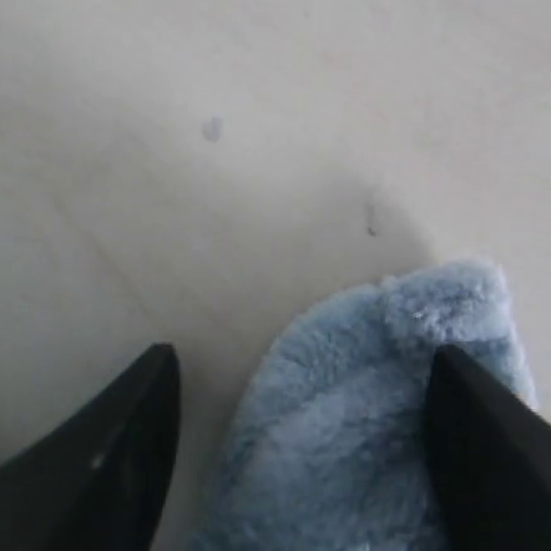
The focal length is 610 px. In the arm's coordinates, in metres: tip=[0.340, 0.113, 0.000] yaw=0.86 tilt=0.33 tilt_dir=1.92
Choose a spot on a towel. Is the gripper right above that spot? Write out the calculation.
Towel: pixel (324, 473)
Where the gripper would land: (307, 390)
Error right in the picture ≈ 0.001 m
Error up in the picture ≈ -0.012 m
Picture right, in the arm's axes = (cos(yaw), sin(yaw)) = (cos(0.86), sin(0.86)) = (0.652, 0.758)
Picture up, in the arm's axes = (-sin(yaw), cos(yaw)) = (-0.758, 0.652)
Move = error right × picture right + error up × picture up = 0.001 × (0.652, 0.758) + (-0.012) × (-0.758, 0.652) = (0.010, -0.007) m
Goal = tip + move = (0.340, 0.113) + (0.010, -0.007) = (0.350, 0.106) m
Length of the move = √(0.010² + (-0.007)²) = 0.012 m
Lined up (within 0.02 m)? 0.012 < 0.02, so yes
